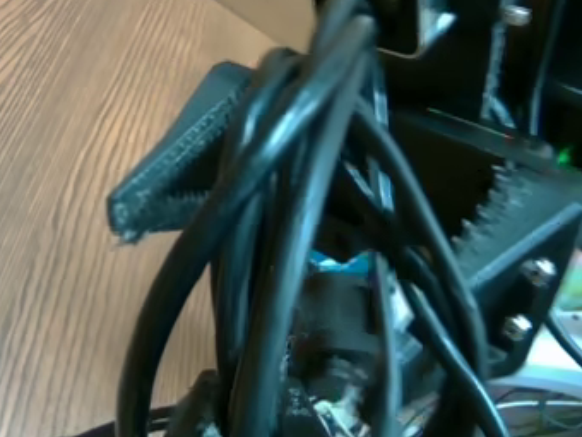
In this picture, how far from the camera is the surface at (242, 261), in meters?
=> The surface at (242, 261) sits about 0.08 m away.
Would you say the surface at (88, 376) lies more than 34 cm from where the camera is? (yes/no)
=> yes
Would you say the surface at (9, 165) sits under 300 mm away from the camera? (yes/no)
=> no
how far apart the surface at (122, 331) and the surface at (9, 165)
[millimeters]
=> I'd say 180 mm.
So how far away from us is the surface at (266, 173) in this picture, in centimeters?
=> It's 8 cm away.
